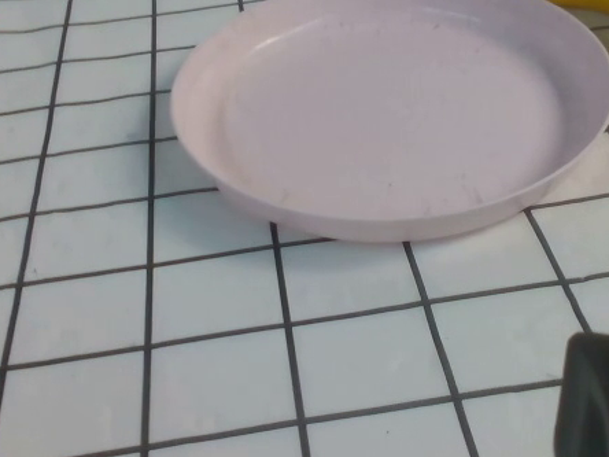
**Question:** depth from camera for the pink plate near (397, 106)
Tell me briefly.
**Answer:** About 0.37 m from the camera.

**Question:** How far would I have to move to get from the pink plate near (397, 106) to the point at (510, 158) in a straight line? Tell me briefly.
**Answer:** Somewhere around 0.06 m.

**Question:** How much further away from here is the point at (22, 83) than the point at (312, 437)? Answer in a sentence.
**Answer:** It's 0.17 m deeper.

